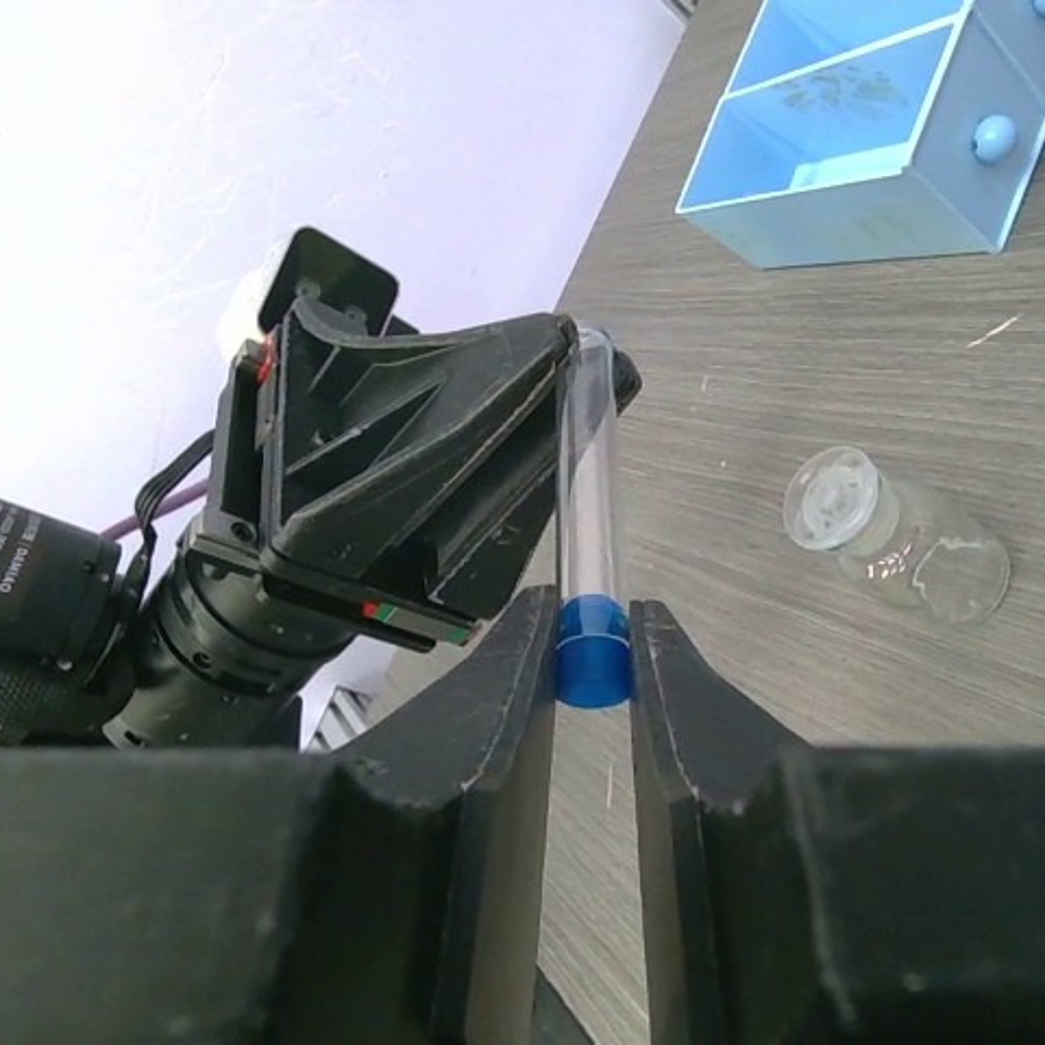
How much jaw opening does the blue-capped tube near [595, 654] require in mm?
About 11 millimetres

